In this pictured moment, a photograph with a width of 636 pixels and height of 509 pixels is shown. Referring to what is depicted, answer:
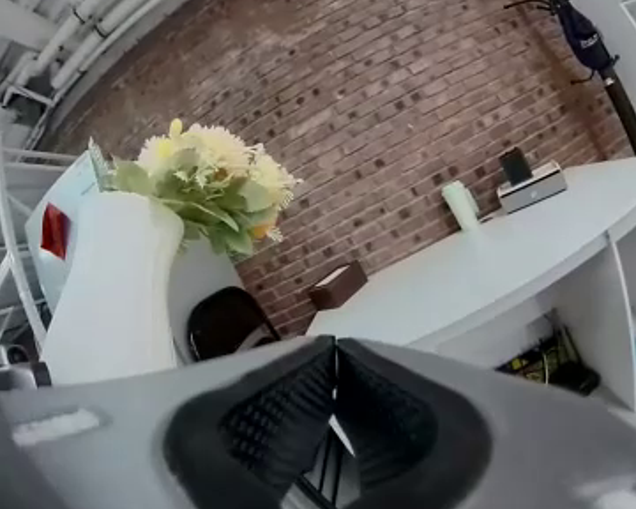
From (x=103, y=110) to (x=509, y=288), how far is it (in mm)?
2198

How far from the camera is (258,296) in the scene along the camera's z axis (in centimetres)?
130.4

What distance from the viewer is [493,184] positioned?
100.6cm

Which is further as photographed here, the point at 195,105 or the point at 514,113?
the point at 195,105

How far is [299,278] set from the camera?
4.092ft

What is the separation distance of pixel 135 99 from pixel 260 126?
34.58 inches

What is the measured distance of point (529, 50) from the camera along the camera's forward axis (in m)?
0.825

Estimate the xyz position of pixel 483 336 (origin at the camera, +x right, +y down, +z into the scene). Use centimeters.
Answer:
(67.5, 36.1, 99.9)

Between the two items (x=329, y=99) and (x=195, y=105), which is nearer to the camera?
(x=329, y=99)

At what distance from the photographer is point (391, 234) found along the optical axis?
113.3 centimetres

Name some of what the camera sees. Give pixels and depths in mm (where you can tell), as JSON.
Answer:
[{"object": "vase", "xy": [119, 288]}, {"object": "table", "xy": [520, 248], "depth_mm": 613}]

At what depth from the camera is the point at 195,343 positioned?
75.3 centimetres

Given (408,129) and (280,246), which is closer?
(408,129)

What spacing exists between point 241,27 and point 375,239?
1.281 m

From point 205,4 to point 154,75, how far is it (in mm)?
509

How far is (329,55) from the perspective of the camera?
1.013m

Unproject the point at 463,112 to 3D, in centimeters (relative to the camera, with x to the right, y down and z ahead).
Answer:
(64.3, -60.6, 96.4)

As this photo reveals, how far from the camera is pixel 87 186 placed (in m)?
0.635
